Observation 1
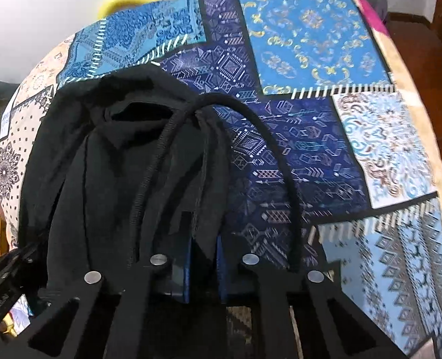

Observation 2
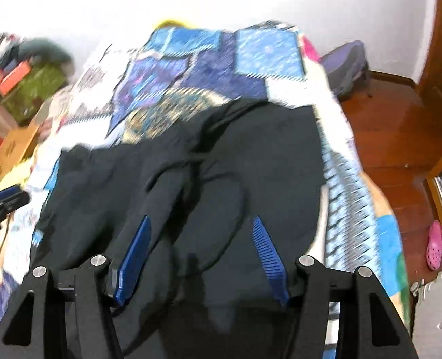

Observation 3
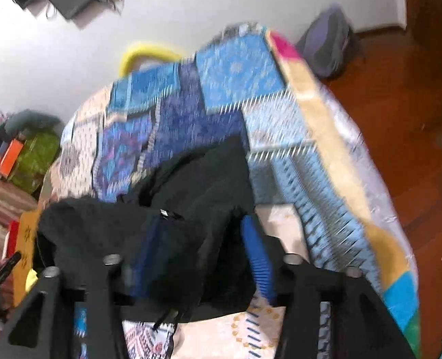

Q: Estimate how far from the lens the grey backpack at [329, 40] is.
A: The depth is 0.835 m.
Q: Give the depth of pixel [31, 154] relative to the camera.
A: Maybe 1.043 m.
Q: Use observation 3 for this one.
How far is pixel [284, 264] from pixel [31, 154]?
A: Around 1.690 m, point to point.
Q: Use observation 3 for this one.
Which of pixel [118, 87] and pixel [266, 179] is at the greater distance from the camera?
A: Looks like pixel [118, 87].
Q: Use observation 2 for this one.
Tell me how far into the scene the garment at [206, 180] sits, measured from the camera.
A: Depth: 0.226 m.
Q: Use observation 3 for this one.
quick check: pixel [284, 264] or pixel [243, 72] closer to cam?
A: That would be pixel [284, 264].
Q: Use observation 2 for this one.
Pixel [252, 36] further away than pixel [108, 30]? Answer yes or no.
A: No
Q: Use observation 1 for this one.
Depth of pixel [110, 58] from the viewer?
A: Close to 0.241 m.
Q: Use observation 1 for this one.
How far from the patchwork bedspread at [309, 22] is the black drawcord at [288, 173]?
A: 0.202 m
